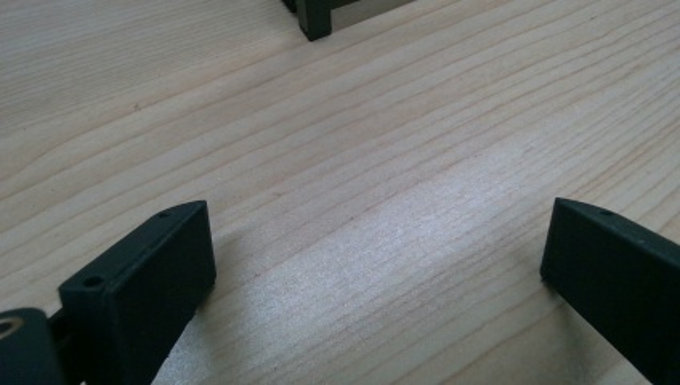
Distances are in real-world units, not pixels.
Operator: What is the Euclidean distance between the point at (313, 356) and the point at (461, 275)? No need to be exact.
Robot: approx. 4 cm
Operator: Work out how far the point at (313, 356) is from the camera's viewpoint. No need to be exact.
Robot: approx. 8 cm
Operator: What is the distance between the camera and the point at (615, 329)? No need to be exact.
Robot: approx. 6 cm
